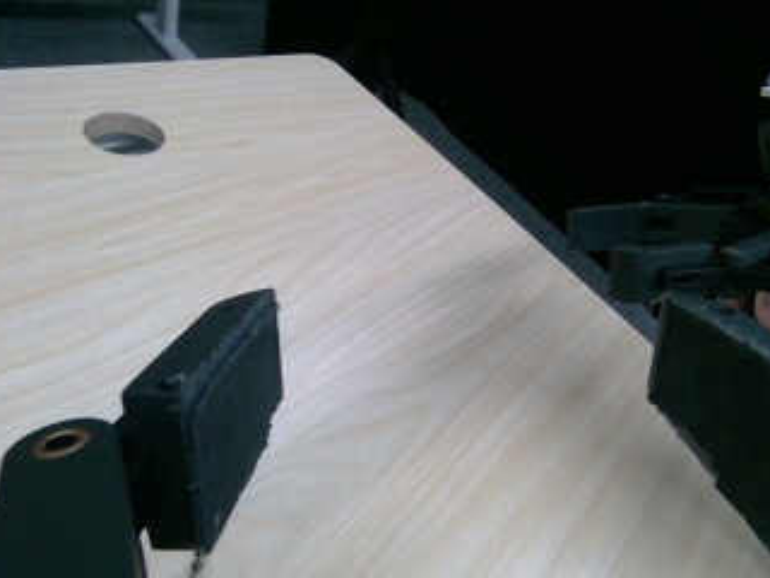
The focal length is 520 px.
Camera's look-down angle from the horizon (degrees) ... 44 deg
